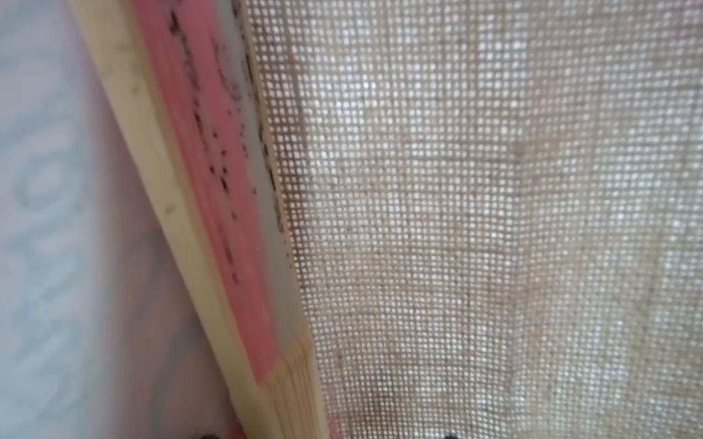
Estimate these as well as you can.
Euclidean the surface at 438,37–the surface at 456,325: 0.083m
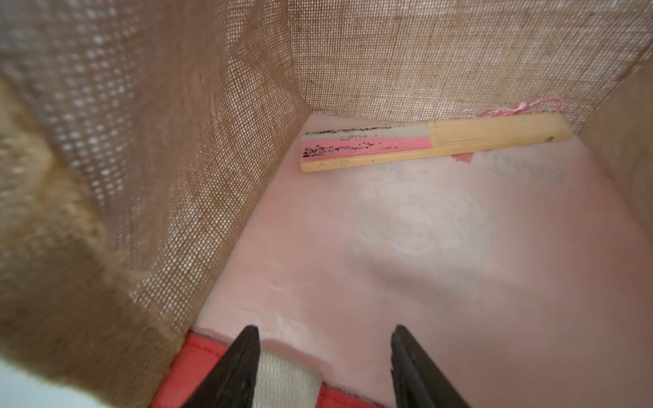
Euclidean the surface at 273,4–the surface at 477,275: 0.229m
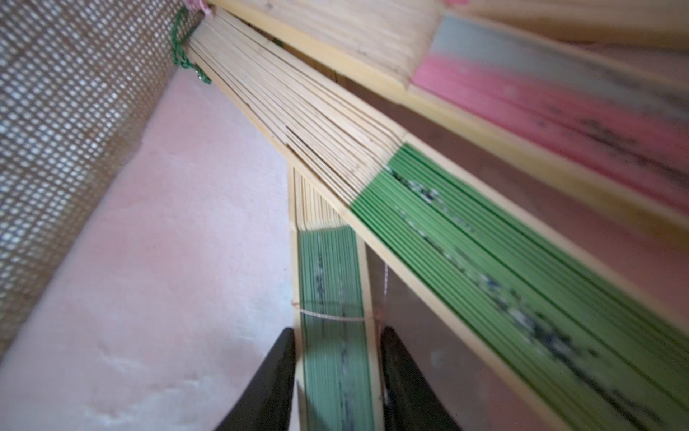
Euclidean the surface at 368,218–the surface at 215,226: 0.070m
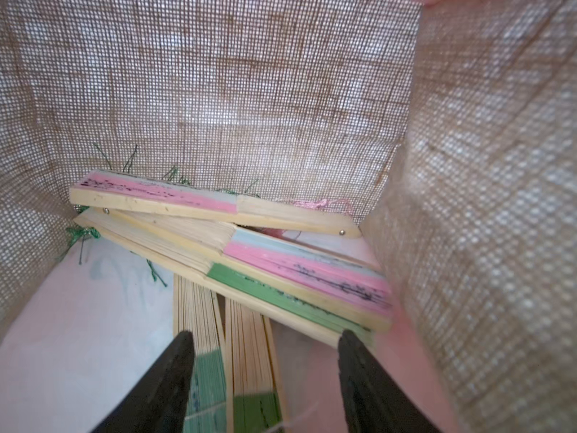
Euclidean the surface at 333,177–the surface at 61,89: 0.202m
